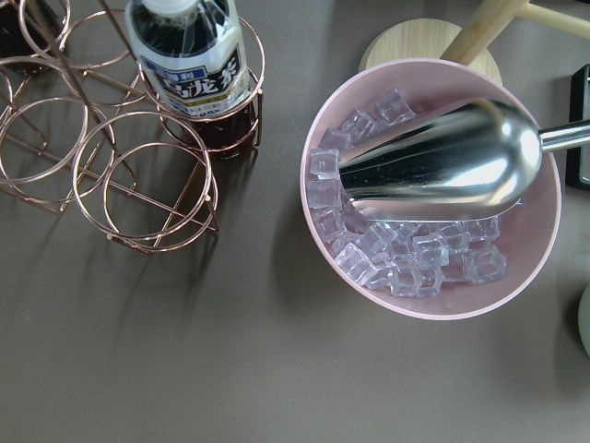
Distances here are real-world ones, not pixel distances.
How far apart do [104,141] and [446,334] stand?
14.28 inches

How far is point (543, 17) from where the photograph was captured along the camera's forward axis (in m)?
0.29

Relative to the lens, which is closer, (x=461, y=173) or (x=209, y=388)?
(x=461, y=173)

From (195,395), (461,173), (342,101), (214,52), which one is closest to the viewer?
(214,52)

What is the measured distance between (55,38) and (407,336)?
410 millimetres

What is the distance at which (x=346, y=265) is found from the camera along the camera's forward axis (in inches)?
12.96

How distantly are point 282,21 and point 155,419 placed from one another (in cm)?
39.0

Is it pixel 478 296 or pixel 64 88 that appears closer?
pixel 478 296

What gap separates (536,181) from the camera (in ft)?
1.12

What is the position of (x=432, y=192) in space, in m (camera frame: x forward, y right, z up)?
(0.312, 0.100, 0.020)

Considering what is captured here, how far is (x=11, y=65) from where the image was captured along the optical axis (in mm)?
385

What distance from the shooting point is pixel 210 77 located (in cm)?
24.1

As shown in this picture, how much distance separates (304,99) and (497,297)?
0.25 metres

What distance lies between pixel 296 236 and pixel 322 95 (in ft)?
0.47

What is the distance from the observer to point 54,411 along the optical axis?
34.8 cm

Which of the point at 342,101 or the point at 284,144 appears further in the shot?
the point at 284,144

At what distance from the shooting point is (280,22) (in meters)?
0.43

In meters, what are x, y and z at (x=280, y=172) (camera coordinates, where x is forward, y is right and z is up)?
(0.405, -0.015, 0.046)

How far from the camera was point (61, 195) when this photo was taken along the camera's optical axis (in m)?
0.38

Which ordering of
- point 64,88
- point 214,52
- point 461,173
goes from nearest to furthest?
point 214,52
point 461,173
point 64,88

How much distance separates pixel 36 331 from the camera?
1.172 ft

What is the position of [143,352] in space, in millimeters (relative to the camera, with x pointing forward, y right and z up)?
(363, -130, -112)

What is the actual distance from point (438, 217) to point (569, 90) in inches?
10.30
